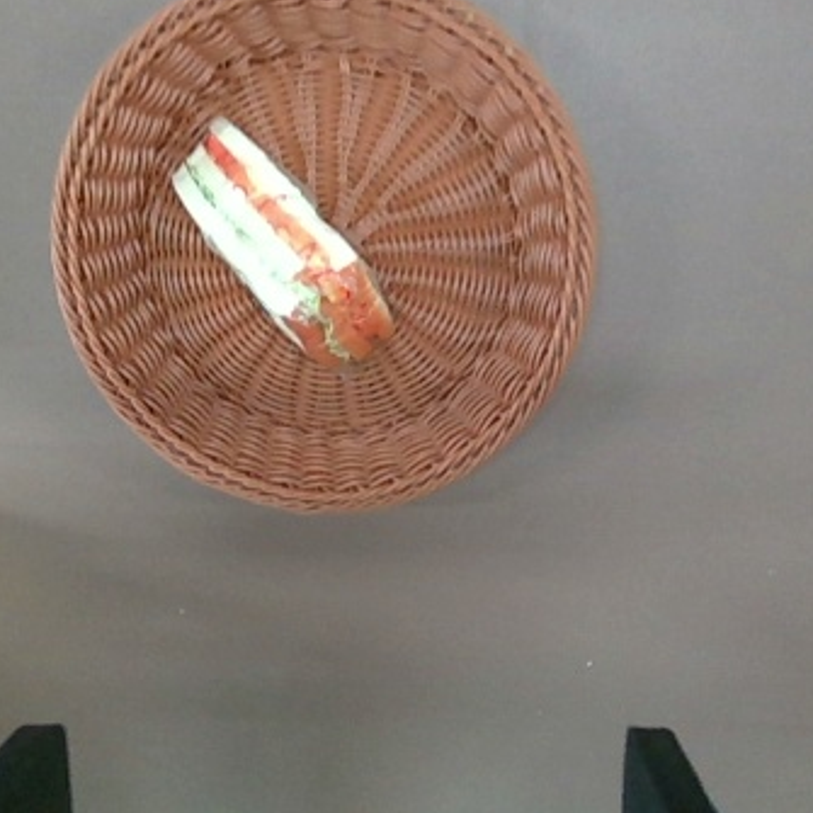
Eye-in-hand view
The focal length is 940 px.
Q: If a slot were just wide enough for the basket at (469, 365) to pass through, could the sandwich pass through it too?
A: yes
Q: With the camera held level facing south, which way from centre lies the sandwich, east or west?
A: east
